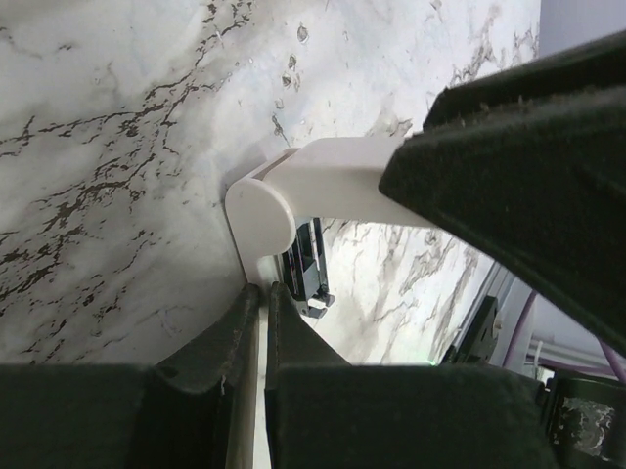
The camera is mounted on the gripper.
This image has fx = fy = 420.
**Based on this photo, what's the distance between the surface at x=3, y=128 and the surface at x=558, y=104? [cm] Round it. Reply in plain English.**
Around 11 cm, point to point.

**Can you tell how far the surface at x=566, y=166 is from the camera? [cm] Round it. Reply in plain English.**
Looks like 7 cm.

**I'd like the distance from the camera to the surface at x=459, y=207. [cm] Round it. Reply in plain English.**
I'd estimate 9 cm.

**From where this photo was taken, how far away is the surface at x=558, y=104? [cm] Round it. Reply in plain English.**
7 cm.

